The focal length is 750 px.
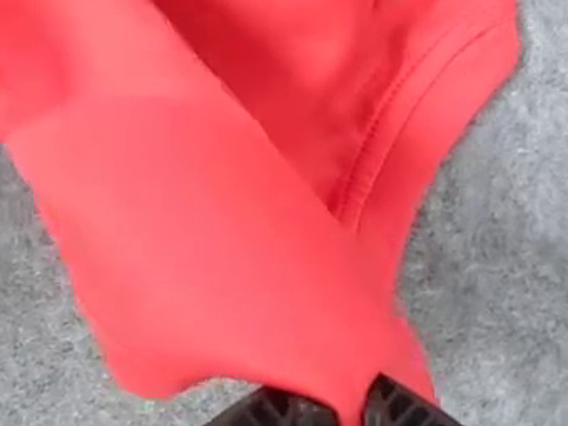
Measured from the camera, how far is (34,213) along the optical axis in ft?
0.849

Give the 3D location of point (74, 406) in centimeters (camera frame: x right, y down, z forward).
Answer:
(-7.1, 6.6, 26.7)

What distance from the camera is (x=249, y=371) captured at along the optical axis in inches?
5.34

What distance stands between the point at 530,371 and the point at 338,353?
162mm

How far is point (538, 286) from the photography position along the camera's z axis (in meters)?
0.267

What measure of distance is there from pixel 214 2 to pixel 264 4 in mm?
13

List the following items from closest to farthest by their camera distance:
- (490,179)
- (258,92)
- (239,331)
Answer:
(239,331)
(258,92)
(490,179)

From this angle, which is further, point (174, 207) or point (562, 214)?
point (562, 214)

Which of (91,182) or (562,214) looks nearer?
(91,182)

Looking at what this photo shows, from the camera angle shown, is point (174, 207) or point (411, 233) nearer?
point (174, 207)

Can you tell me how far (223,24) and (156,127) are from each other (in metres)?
0.071

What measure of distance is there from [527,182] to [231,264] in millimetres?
153

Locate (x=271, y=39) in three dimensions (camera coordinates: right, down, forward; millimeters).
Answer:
(-3, -48, 218)

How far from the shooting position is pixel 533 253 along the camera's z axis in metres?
0.265

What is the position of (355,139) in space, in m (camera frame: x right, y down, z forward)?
(0.022, -0.023, 0.234)

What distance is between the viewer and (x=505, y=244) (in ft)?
0.867

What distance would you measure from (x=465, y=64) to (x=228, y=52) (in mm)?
72

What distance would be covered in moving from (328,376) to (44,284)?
0.514 feet

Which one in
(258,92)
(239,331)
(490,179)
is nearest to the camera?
(239,331)

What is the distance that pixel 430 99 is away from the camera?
232 mm

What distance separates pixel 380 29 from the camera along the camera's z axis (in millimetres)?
228

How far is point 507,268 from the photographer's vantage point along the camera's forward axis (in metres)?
0.265

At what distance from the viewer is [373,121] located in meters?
0.234
